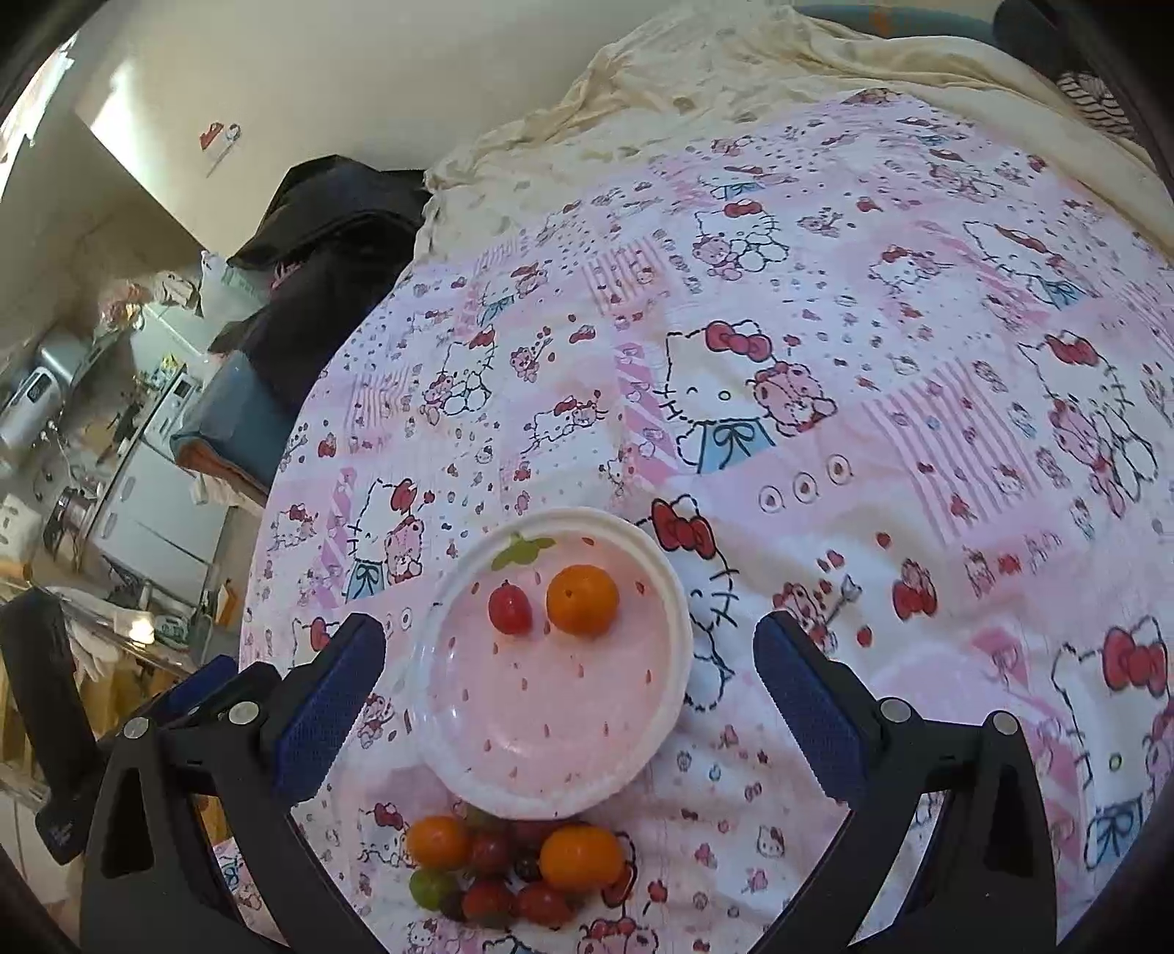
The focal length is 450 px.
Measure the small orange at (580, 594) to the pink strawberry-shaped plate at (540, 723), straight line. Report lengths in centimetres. distance from the small orange at (580, 594) to the pink strawberry-shaped plate at (540, 723) is roughly 8.8 centimetres
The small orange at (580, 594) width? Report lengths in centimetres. The true width of the small orange at (580, 594) is 4.1 centimetres.
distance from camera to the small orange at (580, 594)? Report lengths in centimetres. The distance between the lens and the small orange at (580, 594) is 25.4 centimetres.
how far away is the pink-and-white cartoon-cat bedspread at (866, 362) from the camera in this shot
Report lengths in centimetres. The depth of the pink-and-white cartoon-cat bedspread at (866, 362) is 24.0 centimetres.
